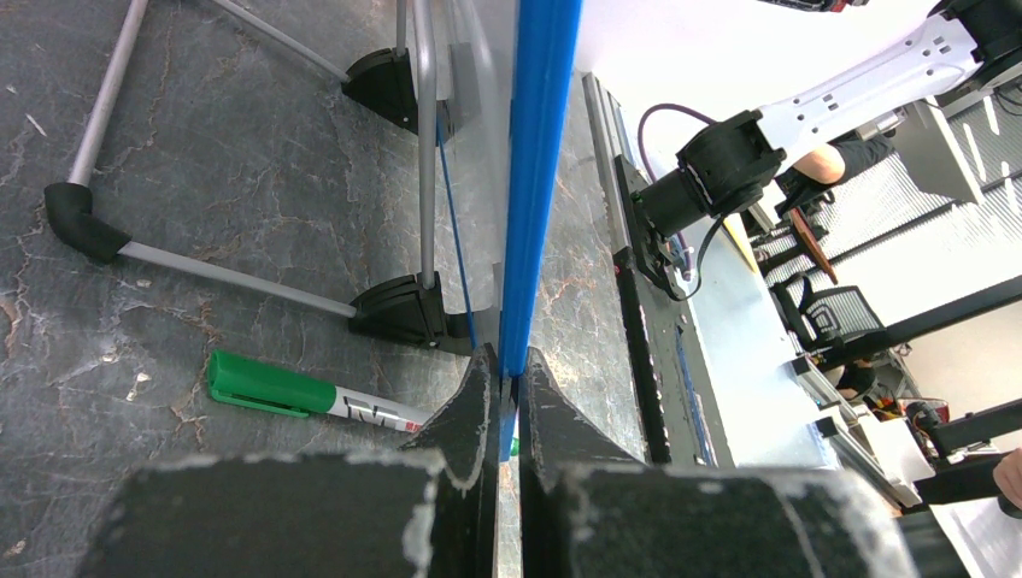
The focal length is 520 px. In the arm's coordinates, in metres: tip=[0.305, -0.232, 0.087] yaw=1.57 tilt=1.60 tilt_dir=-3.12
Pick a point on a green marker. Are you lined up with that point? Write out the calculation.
Green marker: pixel (250, 384)
Going straight down, the gripper lands at: (358, 448)
Gap right in the picture ≈ -0.047 m
Gap up in the picture ≈ 0.003 m
Picture right, in the arm's axes = (cos(yaw), sin(yaw)) = (cos(1.57), sin(1.57)) = (0.001, 1.000)
Picture up, in the arm's axes = (-sin(yaw), cos(yaw)) = (-1.000, 0.001)
Move = gap right × picture right + gap up × picture up = -0.047 × (0.001, 1.000) + 0.003 × (-1.000, 0.001) = (-0.003, -0.047) m
Goal = tip + move = (0.305, -0.232) + (-0.003, -0.047) = (0.302, -0.279) m
Length of the move = √((-0.003)² + (-0.047)²) = 0.047 m
Lined up (within 0.02 m)? 0.047 ≥ 0.02, so no
